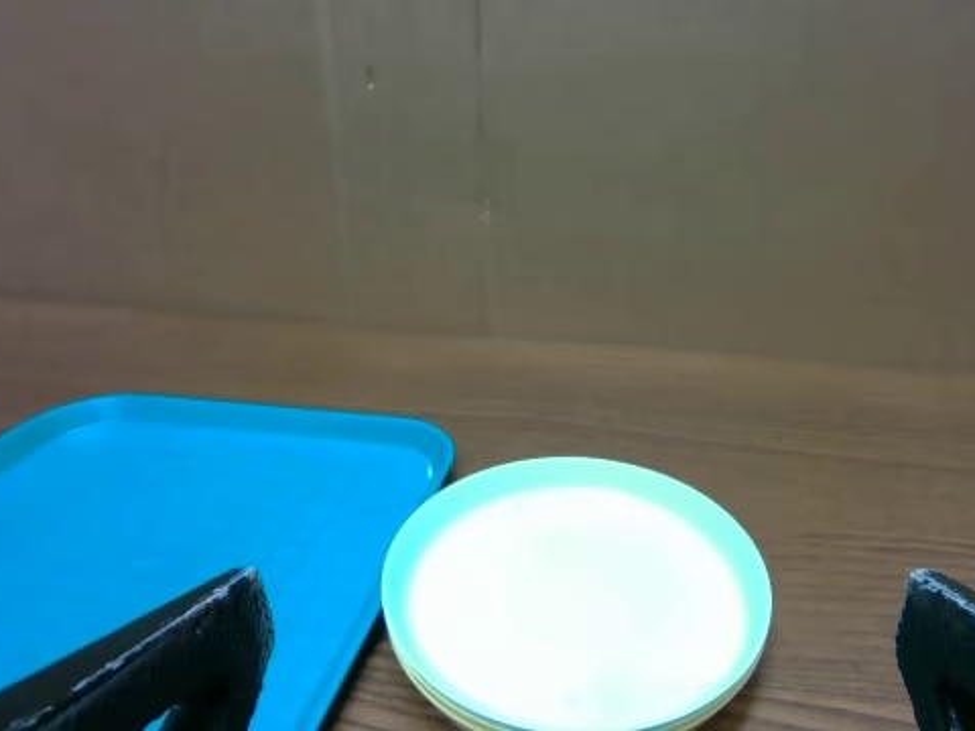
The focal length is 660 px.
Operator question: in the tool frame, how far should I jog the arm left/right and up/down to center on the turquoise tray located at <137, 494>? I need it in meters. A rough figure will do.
Left 0.27 m, then down 0.17 m

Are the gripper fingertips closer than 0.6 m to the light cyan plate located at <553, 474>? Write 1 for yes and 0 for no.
1

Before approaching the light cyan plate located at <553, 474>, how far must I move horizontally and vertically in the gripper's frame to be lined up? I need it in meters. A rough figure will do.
Left 0.02 m, then down 0.16 m

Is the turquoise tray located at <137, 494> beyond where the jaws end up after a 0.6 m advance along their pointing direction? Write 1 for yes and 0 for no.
0

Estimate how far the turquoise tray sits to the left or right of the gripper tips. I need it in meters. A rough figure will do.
Left 0.27 m

